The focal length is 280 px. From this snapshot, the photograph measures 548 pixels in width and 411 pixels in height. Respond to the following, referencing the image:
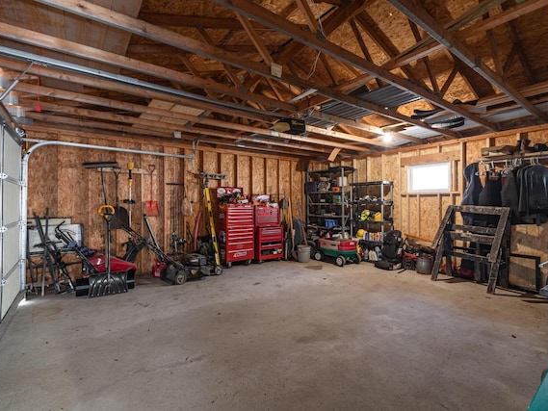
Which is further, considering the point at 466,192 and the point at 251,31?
the point at 466,192

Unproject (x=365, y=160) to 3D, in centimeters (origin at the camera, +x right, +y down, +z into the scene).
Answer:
(240, -118, 726)

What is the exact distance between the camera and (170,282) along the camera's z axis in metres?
4.90

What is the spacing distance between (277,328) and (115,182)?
4.38 metres

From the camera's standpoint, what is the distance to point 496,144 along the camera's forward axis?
4979mm

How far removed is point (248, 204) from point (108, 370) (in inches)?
171

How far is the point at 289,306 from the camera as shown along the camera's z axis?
12.2 feet

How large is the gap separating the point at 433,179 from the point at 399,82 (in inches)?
145

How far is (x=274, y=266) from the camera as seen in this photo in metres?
6.21

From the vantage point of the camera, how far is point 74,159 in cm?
519

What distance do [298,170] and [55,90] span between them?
19.0 ft

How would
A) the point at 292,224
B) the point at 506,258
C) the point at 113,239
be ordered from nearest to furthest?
the point at 506,258 < the point at 113,239 < the point at 292,224

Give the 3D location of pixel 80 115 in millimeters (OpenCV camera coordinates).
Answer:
(-2983, -1384, 4368)

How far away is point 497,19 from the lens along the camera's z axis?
229cm

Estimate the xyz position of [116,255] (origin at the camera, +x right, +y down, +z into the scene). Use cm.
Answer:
(-310, 98, 555)

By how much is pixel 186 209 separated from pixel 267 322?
3673 mm

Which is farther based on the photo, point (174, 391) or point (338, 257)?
point (338, 257)

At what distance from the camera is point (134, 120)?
14.1 ft

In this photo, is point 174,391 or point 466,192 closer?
point 174,391

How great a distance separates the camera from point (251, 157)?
718cm

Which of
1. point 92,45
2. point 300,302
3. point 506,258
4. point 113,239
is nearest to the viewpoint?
point 92,45

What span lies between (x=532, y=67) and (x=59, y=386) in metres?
6.54

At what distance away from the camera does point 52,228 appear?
4838mm
